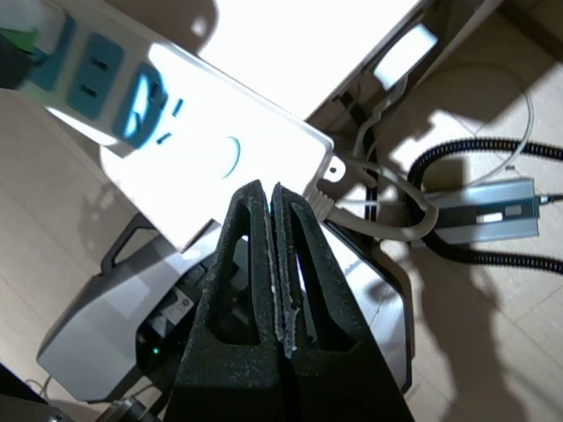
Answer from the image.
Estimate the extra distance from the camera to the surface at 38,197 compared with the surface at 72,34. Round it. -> ~0.85m.
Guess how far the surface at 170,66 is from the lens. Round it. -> ~0.18m.
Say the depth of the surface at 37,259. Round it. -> ~1.07m.
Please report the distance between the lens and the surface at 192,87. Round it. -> ~0.18m.
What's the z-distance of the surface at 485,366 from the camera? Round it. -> ~0.98m.
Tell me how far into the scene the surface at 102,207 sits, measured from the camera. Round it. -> ~1.00m.
